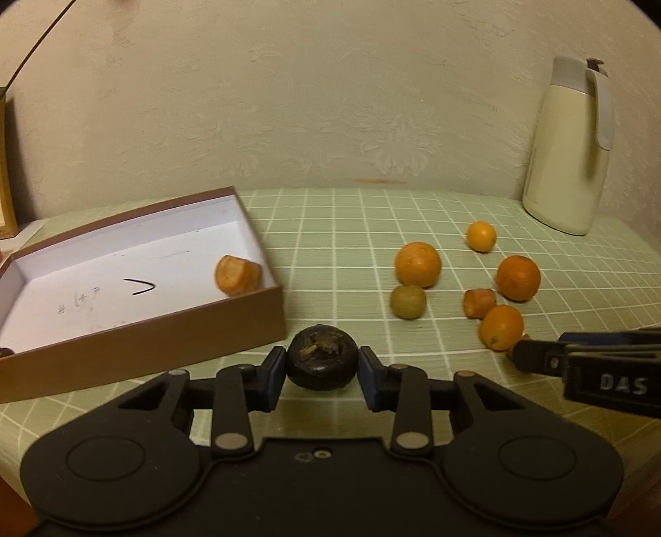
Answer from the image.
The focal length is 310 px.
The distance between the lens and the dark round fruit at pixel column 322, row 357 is 14.2 centimeters.
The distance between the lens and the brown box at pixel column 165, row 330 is 16.5 centimeters.
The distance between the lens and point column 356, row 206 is 38.9 centimeters.
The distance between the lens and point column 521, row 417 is 6.1 centimeters.
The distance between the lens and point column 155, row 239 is 32.5 centimeters.
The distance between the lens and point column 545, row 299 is 23.6 centimeters.
